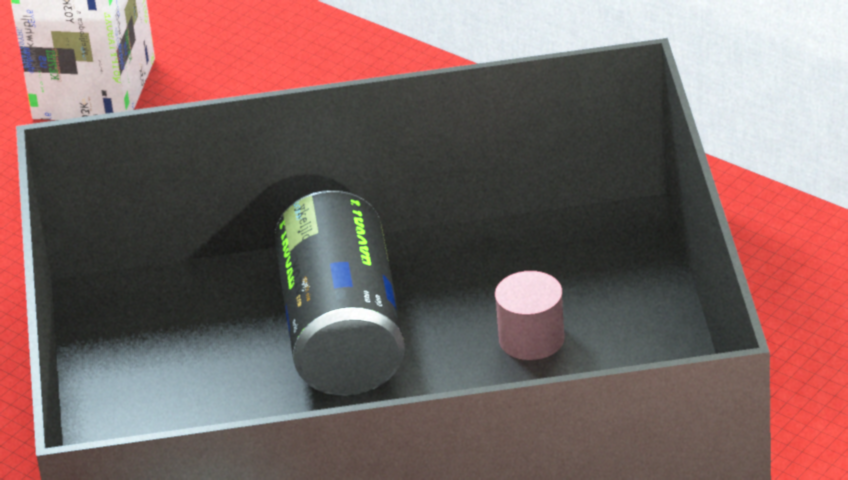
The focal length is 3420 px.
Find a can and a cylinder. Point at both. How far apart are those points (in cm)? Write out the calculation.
Can: pixel (338, 293), depth ≈ 200.1 cm
Cylinder: pixel (530, 315), depth ≈ 202.1 cm
Gap across the image ≈ 11.4 cm
Depth gap = 202.1 - 200.1 = 2.0 cm
Distance = √(gap across the image² + depth gap²) = √(11.4² + 2.0²) = 11.6 cm
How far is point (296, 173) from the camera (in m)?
2.110
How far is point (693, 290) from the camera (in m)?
2.082
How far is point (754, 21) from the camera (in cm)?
260.9
